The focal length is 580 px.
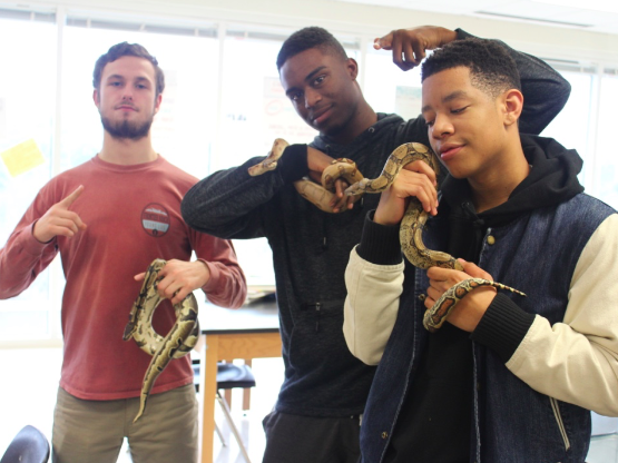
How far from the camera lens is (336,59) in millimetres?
1902

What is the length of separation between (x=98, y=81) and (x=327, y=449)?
164 centimetres

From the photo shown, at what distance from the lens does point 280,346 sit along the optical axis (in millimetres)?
3191

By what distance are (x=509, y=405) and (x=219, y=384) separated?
2688mm

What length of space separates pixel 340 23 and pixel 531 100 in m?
5.74

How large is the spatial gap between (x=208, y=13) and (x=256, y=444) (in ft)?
15.8

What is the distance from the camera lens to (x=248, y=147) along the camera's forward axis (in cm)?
699

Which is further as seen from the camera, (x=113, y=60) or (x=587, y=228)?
(x=113, y=60)

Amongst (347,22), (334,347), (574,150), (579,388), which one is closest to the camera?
(579,388)

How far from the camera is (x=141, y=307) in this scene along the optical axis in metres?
2.08

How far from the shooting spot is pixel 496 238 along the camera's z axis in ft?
4.71

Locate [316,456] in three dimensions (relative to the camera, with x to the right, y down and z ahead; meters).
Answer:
(0.02, 0.71, 1.82)

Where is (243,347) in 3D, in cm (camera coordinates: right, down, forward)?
(-36, 63, 311)

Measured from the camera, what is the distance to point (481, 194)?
152 cm

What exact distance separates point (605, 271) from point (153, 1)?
621cm

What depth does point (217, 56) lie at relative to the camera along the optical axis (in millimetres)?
6796

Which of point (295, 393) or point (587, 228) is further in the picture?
point (295, 393)

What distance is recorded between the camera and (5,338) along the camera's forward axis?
6.23 m

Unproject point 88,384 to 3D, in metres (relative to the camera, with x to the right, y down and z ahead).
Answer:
(-0.81, 0.56, 2.11)

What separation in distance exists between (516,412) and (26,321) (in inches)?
251

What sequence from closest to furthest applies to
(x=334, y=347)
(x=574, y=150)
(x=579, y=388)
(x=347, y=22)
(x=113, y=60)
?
(x=579, y=388)
(x=574, y=150)
(x=334, y=347)
(x=113, y=60)
(x=347, y=22)

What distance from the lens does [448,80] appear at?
1413 mm
